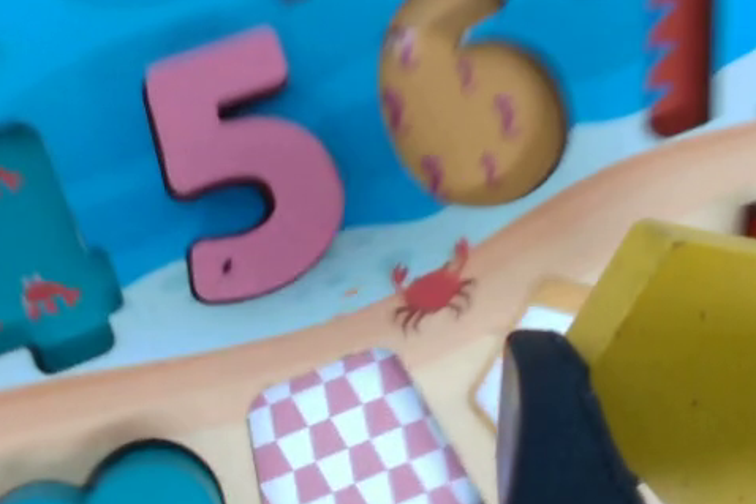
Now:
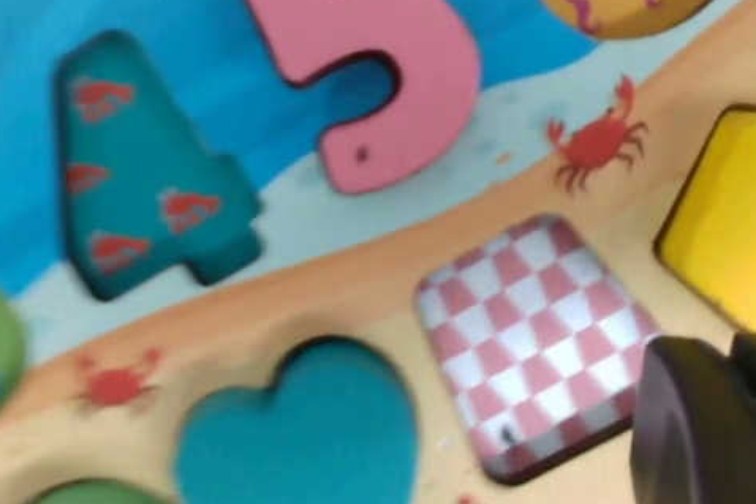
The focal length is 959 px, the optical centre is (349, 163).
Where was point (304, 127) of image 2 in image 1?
[176, 236]
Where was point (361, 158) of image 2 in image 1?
[225, 271]
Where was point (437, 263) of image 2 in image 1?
[276, 380]
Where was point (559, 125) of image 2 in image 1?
[403, 270]
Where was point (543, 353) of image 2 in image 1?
[358, 484]
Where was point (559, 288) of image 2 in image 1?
[382, 423]
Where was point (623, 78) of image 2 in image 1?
[461, 239]
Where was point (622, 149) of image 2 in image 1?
[453, 300]
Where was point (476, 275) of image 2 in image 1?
[309, 399]
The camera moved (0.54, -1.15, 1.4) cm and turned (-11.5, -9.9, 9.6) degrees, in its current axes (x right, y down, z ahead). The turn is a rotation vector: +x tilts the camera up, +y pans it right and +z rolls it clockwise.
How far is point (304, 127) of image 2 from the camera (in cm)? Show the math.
In image 1: (176, 236)
Lens distortion: small
Corrected for the turn = (176, 236) rotated by (11.5, 9.9, -9.6) degrees = (341, 57)
Parallax in y = 57 - 127 = -70 px
Pixels from centre = 57 - 163 = -106 px
Depth = (focal length · move down - pixels from centre · move ahead) / parallax = (959 · (-1.15) - (-106) · 1.4) / (-70) = (-1102.85 - (-148.4)) / (-70) = -954.45 / (-70) = 13.6 cm
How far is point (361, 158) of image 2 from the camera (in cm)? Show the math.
In image 1: (225, 271)
Lens distortion: small
Corrected for the turn = (225, 271) rotated by (11.5, 9.9, -9.6) degrees = (395, 83)
Parallax in y = 83 - 158 = -75 px
Pixels from centre = 83 - 163 = -80 px
Depth = (focal length · move down - pixels from centre · move ahead) / parallax = (959 · (-1.15) - (-80) · 1.4) / (-75) = (-1102.85 - (-112)) / (-75) = -990.85 / (-75) = 13.2 cm
